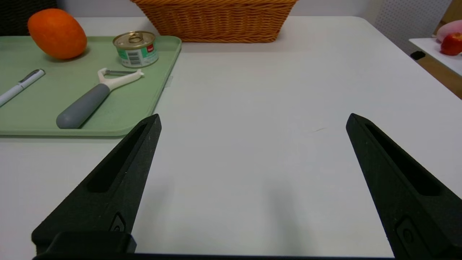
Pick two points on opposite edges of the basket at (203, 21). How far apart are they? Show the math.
Physical size ≈ 24.3 cm
Opposite edges: (150, 21), (284, 21)
Size in the image = 284 - 150 = 134 px
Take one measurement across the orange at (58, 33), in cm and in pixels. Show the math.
Physical size ≈ 6.9 cm
Opposite edges: (39, 47), (76, 20)
Size in the image = sqrt((76 - 39)^2 + (47 - 20)^2) = 46 px
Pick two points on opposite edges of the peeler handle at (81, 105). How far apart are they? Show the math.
Physical size ≈ 2.2 cm
Opposite edges: (77, 100), (90, 115)
Size in the image = sqrt((90 - 77)^2 + (115 - 100)^2) = 20 px
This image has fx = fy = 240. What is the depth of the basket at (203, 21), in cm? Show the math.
Distance from the camera = focal length * physical size / size in the image = 240 * 24.3 / 134 = 43.5 cm
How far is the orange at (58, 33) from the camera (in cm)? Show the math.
Distance from the camera = focal length * physical size / size in the image = 240 * 6.9 / 46 = 36.0 cm
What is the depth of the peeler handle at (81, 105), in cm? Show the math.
Distance from the camera = focal length * physical size / size in the image = 240 * 2.2 / 20 = 26.4 cm
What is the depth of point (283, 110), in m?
0.291
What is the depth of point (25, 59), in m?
0.380
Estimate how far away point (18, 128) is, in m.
0.260
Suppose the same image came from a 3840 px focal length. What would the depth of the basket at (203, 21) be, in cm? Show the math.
Distance from the camera = focal length * physical size / size in the image = 3840 * 24.3 / 134 = 696.4 cm
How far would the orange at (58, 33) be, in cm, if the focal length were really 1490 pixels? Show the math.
Distance from the camera = focal length * physical size / size in the image = 1490 * 6.9 / 46 = 223.5 cm
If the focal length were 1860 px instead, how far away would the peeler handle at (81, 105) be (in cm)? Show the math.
Distance from the camera = focal length * physical size / size in the image = 1860 * 2.2 / 20 = 204.6 cm
